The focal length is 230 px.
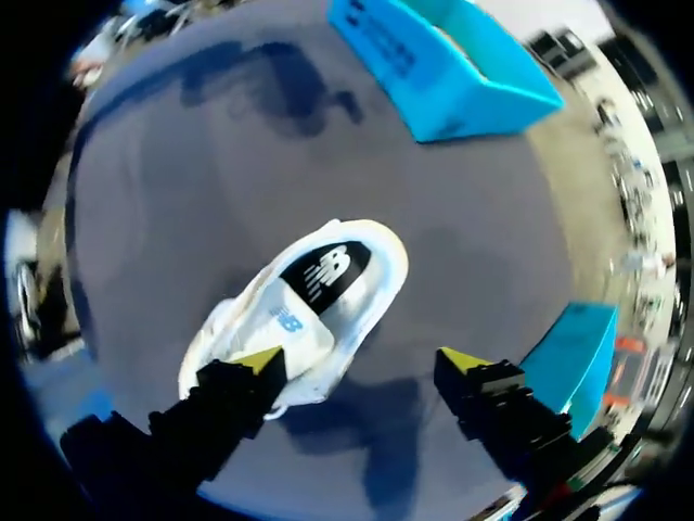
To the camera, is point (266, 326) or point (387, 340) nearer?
point (266, 326)

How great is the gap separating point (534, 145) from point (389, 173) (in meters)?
0.40

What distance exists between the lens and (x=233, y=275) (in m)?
0.22

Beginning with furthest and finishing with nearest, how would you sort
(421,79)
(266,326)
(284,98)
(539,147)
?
1. (539,147)
2. (284,98)
3. (421,79)
4. (266,326)

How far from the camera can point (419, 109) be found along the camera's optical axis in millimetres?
234

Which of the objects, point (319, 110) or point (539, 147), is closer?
point (319, 110)

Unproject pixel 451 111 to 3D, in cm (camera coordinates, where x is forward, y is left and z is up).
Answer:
(19.8, -10.0, 17.5)

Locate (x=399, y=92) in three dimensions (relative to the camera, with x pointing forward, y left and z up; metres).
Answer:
(0.243, -0.051, 0.238)

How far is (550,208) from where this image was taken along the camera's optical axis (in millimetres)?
355

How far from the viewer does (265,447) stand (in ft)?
0.71

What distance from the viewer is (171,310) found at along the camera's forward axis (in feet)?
0.65

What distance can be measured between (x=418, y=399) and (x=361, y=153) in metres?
0.33

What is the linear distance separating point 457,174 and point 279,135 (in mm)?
247

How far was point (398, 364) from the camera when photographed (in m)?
0.26

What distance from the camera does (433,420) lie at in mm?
276

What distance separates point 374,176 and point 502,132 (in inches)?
11.61

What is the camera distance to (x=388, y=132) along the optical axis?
0.875 ft

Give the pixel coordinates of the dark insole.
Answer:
(325, 274)
